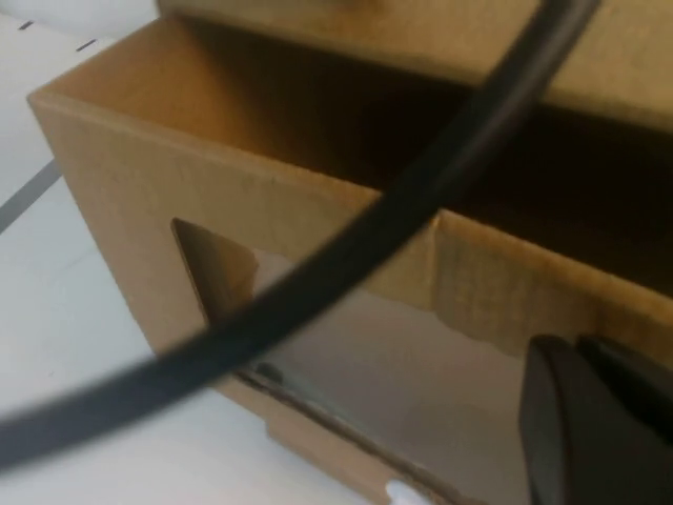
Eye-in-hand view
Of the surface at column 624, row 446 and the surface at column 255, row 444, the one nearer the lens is the surface at column 624, row 446.
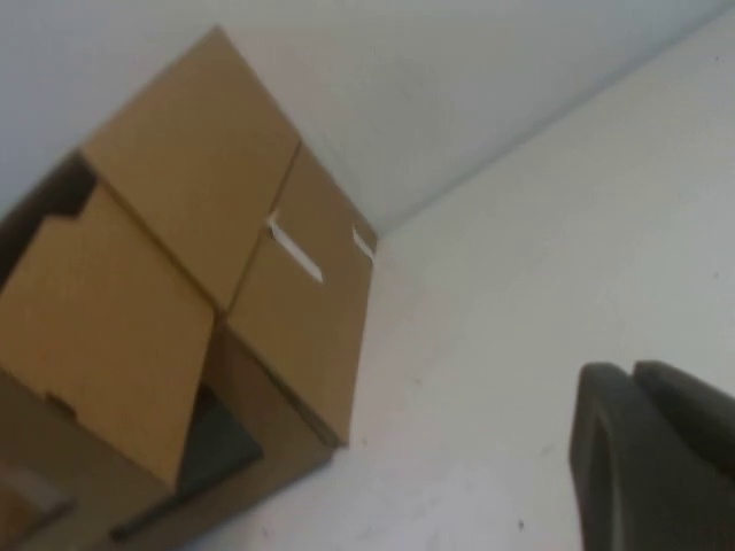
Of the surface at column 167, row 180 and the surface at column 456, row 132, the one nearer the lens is the surface at column 167, row 180.
